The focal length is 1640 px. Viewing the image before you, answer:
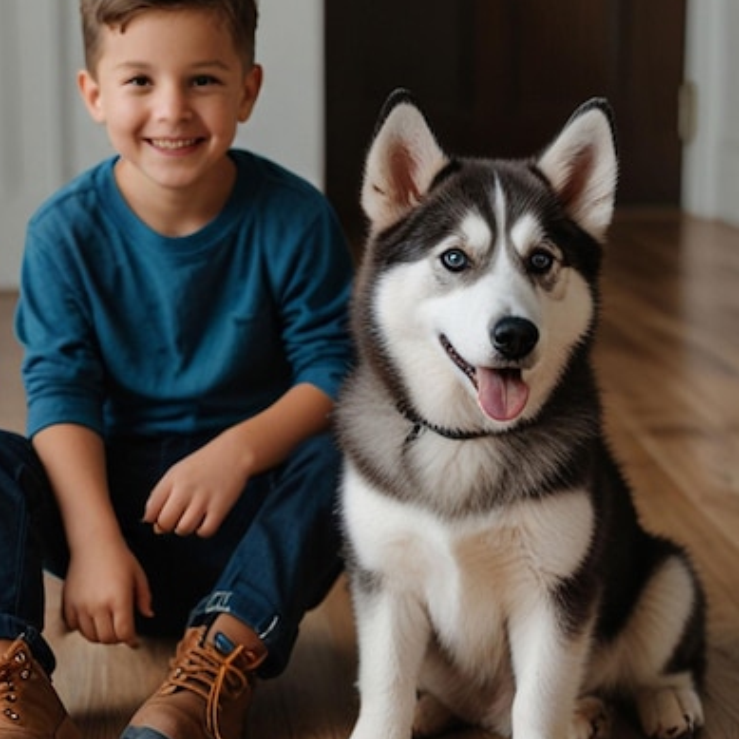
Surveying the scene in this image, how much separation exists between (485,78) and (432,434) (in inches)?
131

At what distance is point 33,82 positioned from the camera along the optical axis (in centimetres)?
379

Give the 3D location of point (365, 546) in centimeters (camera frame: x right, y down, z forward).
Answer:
(0, 16, 151)

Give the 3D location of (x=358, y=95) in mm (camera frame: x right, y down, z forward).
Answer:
(-32, -778, 4649)

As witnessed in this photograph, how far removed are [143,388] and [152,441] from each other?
2.4 inches

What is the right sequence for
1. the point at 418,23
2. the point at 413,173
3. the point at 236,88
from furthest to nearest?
the point at 418,23, the point at 236,88, the point at 413,173

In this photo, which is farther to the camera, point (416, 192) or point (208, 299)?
point (208, 299)

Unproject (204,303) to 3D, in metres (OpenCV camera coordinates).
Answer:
(-0.18, -0.07, 1.82)

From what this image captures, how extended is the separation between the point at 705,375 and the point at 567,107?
5.98ft

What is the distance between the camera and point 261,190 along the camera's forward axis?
184 centimetres

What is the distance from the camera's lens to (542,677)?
4.86 feet

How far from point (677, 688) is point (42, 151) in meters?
2.55

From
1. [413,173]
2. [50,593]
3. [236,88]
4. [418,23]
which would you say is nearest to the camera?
[413,173]

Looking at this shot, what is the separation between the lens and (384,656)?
1.52 m

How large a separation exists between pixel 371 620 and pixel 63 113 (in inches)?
100

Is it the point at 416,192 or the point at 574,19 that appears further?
the point at 574,19

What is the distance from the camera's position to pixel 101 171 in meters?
1.85

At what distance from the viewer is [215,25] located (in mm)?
1722

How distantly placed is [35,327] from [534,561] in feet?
2.13

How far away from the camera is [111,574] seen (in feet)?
5.47

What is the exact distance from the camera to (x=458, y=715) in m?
1.70

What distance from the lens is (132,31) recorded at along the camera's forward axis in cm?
171

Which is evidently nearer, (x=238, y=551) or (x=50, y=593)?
(x=238, y=551)
